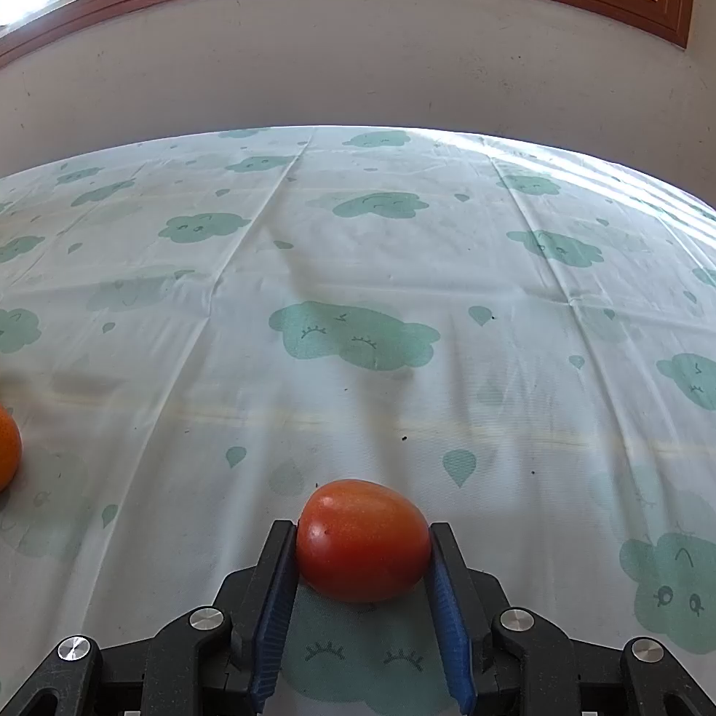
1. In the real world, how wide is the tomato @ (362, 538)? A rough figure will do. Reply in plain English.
Somewhere near 33 mm.
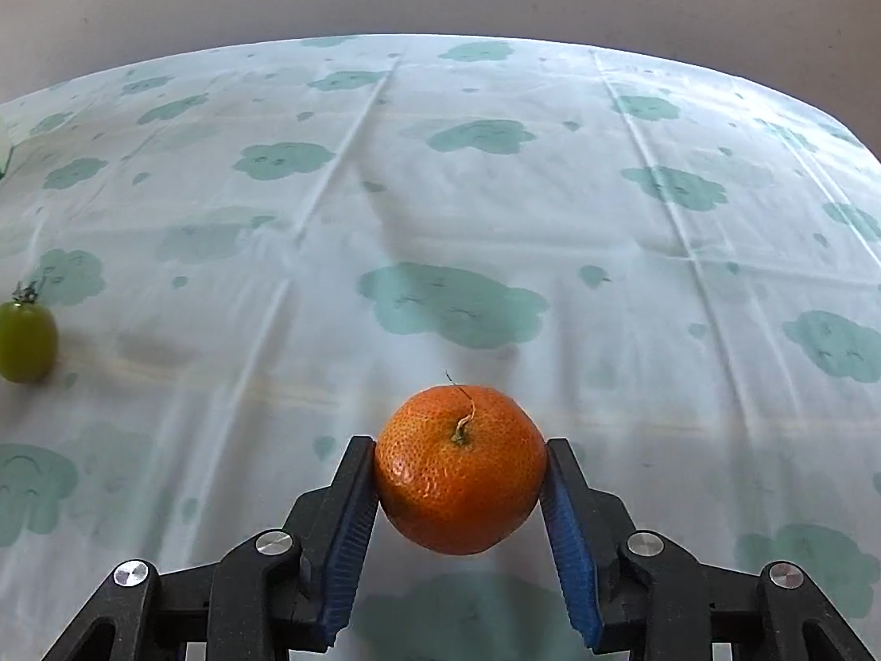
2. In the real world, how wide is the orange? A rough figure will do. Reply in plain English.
Somewhere near 38 mm.
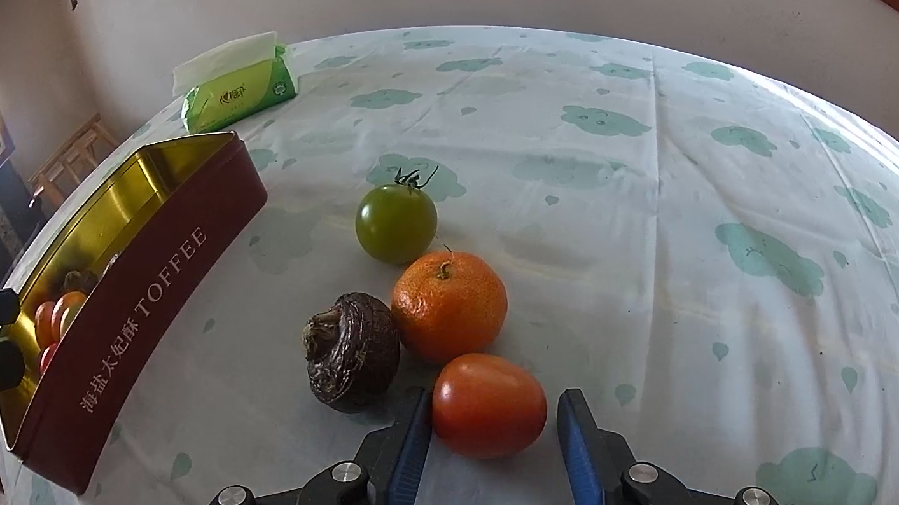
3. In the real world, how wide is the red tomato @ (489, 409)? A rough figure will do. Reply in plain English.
Somewhere near 32 mm.
